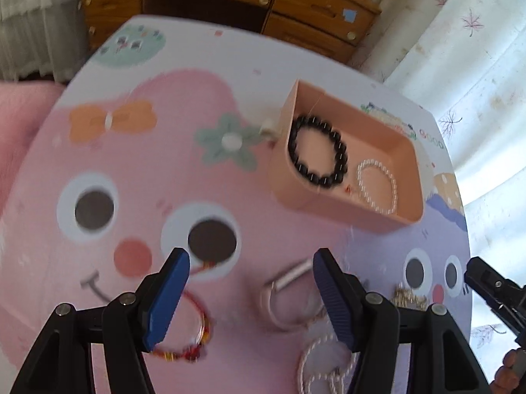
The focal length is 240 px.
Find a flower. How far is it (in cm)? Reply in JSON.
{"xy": [224, 142], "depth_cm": 24.5}
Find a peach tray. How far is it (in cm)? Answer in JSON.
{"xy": [366, 137], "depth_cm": 28.9}
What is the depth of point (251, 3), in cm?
64.8
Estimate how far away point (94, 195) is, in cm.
18.7
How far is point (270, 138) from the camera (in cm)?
26.2
